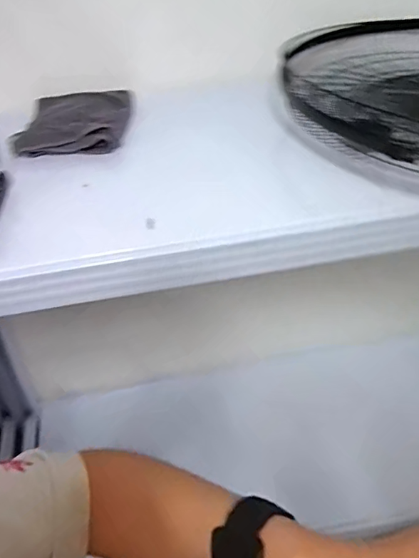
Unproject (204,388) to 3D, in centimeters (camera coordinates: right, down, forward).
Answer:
(-2.2, 28.7, 132.3)

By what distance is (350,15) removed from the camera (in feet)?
2.306

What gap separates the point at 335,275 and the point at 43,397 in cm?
81.6

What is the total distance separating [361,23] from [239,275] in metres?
0.517

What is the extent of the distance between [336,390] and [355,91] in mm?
905

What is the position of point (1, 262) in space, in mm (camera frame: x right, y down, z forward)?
(-216, -16, 457)

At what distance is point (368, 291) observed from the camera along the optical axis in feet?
4.283

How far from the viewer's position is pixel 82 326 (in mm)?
1150

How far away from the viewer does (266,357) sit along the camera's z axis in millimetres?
1335

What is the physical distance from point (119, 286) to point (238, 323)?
2.820 ft

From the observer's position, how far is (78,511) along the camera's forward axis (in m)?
0.362

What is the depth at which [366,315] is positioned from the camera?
132.0cm

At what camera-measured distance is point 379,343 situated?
1330 millimetres

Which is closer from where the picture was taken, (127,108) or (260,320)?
(127,108)

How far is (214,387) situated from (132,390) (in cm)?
22.4

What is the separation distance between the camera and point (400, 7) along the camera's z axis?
0.714 metres

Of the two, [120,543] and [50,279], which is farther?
[50,279]

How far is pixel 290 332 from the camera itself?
1.330 metres

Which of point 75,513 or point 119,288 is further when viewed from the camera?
point 119,288

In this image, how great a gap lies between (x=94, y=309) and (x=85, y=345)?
105 millimetres

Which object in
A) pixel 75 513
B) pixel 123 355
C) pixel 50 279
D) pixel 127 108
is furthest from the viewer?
pixel 123 355

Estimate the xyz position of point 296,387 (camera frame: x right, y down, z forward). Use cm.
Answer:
(22.6, 28.1, 134.8)

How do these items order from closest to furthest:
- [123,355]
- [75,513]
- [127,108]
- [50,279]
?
[75,513] → [50,279] → [127,108] → [123,355]
